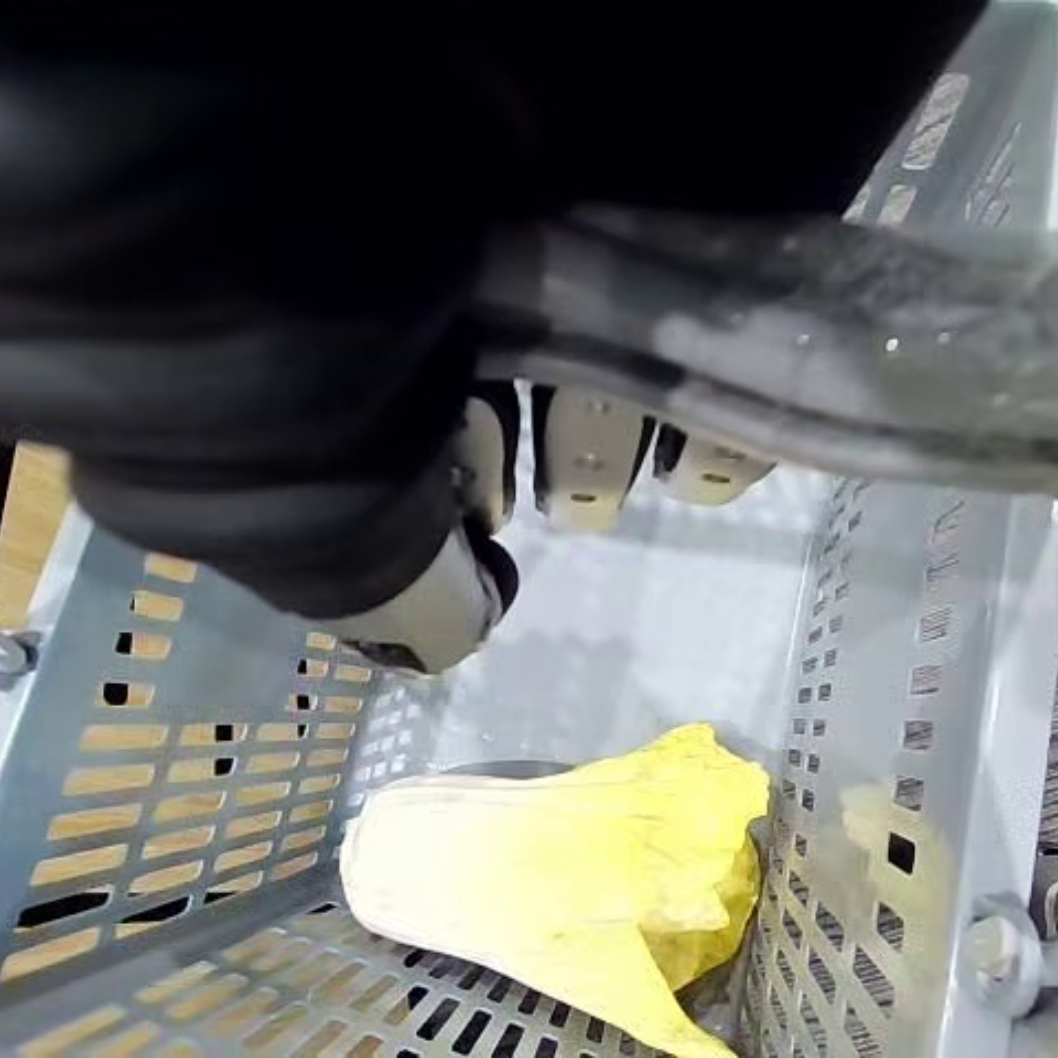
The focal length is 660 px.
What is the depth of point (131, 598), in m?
0.21
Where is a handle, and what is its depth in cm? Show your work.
Pixel: (851, 366)
Endpoints: (832, 470), (860, 225)
Apparent span = √((860 - 832)² + (470 - 225)²) = 247 px
Actual span ≈ 1.9 cm
Depth = focal length × actual span / apparent span = 660 × 1.9 / 247 = 5.1 cm
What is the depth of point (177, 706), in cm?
23.5
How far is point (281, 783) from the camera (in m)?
0.30
